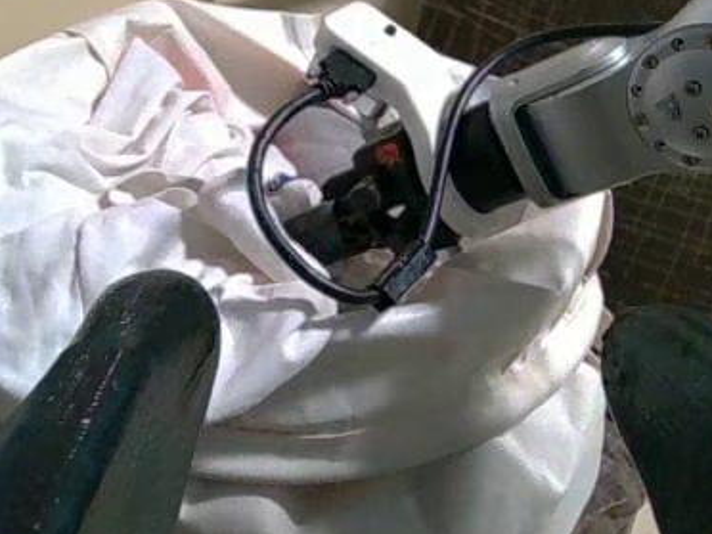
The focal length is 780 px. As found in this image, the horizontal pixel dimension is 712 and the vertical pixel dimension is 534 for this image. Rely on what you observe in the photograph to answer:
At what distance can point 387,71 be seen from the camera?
32.0 cm

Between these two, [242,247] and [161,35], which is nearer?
[242,247]

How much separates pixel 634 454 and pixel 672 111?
20.8 centimetres

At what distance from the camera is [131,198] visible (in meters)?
0.372

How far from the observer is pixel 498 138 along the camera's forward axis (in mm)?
313

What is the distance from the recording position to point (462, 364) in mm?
319

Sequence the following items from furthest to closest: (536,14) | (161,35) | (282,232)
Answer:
(536,14), (161,35), (282,232)

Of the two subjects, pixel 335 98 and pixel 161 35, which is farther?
pixel 161 35

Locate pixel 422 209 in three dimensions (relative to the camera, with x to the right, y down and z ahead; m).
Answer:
(0.028, -0.024, 0.332)

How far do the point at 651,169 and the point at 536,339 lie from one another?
0.085 metres

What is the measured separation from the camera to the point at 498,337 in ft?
1.059

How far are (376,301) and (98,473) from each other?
239 millimetres

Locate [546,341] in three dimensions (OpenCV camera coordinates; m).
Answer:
(0.083, 0.032, 0.339)

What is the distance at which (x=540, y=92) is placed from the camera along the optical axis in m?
0.299

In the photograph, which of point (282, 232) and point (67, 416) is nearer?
point (67, 416)

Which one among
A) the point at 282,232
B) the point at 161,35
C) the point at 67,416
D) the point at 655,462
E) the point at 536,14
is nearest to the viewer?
the point at 67,416

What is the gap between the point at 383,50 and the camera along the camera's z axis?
327 millimetres

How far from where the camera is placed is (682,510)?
3.22 inches

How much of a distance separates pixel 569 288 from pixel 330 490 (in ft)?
0.442

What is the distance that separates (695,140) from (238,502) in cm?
22.9

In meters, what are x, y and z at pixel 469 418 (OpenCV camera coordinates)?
(0.048, 0.064, 0.331)

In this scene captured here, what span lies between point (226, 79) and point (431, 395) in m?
0.314

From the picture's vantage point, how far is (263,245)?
0.319m
